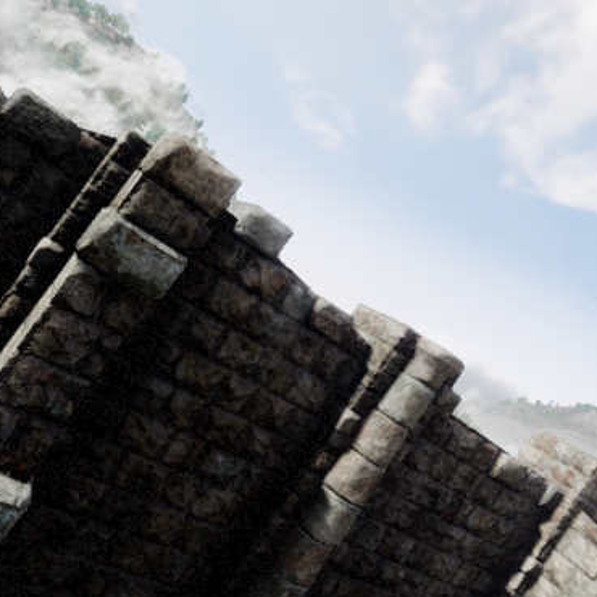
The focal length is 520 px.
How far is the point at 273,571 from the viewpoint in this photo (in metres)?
6.84

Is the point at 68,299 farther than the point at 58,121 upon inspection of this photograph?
No

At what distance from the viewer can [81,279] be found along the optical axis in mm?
4424

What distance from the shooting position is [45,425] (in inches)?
179

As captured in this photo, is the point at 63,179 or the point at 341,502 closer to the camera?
the point at 63,179

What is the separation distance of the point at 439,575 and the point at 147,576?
4.88 meters

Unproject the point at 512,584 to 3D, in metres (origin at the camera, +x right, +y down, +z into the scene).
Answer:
(3.65, 4.91, 9.21)

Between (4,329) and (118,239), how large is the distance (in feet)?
5.65

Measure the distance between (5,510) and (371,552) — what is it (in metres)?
5.70

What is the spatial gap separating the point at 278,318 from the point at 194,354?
1.14 meters

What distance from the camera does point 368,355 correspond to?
286 inches

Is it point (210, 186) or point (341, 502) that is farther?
point (341, 502)

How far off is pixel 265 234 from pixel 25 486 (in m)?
3.55

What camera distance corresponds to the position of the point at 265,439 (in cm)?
689

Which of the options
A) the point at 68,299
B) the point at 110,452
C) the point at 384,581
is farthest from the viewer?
the point at 384,581

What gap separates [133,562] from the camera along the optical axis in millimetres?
6502

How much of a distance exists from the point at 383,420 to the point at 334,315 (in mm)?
1563

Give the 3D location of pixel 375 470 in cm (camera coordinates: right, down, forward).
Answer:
(100, 227, 698)

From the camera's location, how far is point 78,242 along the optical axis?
15.4 feet

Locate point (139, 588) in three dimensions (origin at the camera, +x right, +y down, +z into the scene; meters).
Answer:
(-2.05, 3.71, 6.63)

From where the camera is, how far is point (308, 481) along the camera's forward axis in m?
6.97

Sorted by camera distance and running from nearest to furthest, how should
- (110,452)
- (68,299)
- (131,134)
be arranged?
(68,299)
(131,134)
(110,452)

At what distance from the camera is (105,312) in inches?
181
